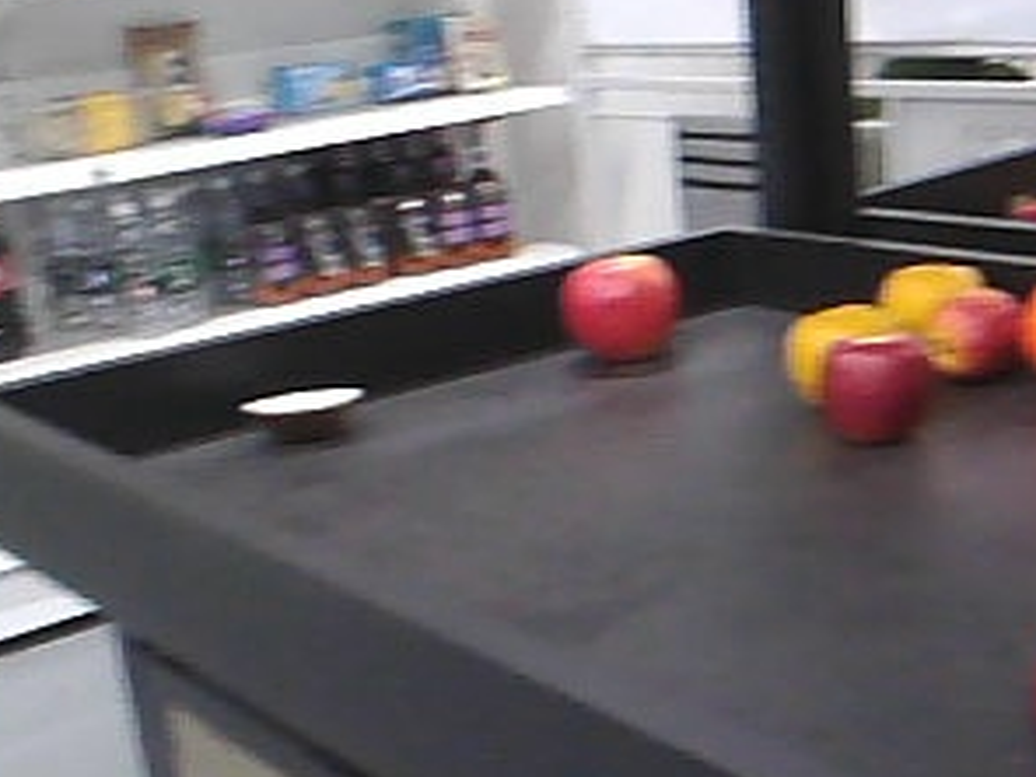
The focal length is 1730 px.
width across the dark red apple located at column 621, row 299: 4 inches
